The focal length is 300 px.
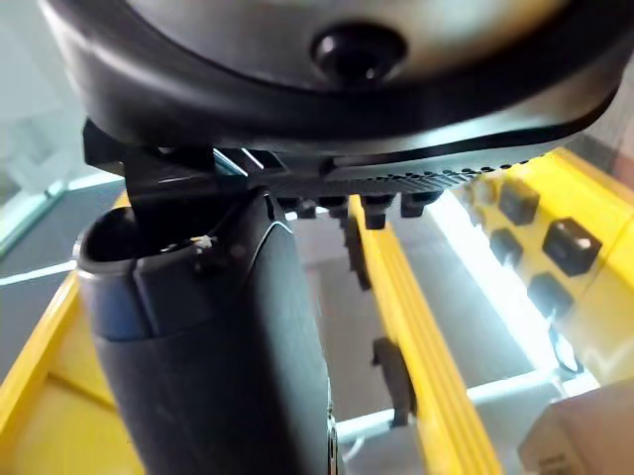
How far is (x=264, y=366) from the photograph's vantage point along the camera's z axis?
0.200 ft

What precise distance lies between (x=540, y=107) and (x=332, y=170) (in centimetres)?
4.7

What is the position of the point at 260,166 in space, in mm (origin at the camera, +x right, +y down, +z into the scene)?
(-17, -20, 79)

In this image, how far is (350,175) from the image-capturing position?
8.4 centimetres

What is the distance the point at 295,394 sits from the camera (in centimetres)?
7.2

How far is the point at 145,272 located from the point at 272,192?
2.11 inches

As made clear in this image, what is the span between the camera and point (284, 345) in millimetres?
69

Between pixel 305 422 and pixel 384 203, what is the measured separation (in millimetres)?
81

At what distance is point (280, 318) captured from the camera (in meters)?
0.07

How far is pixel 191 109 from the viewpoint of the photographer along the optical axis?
0.05 meters

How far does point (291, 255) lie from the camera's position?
0.09 metres

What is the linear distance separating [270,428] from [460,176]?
8.2 cm

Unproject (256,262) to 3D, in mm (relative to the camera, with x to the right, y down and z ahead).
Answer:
(-14, 4, 61)

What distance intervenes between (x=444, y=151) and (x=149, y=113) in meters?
0.06

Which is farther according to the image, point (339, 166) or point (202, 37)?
point (339, 166)

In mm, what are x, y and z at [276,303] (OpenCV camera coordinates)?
(-11, 14, 68)

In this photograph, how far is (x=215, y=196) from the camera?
6.7 cm

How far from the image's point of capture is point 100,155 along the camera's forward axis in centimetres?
6.8

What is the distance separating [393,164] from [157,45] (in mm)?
55

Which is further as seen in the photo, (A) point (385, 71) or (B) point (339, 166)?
(B) point (339, 166)
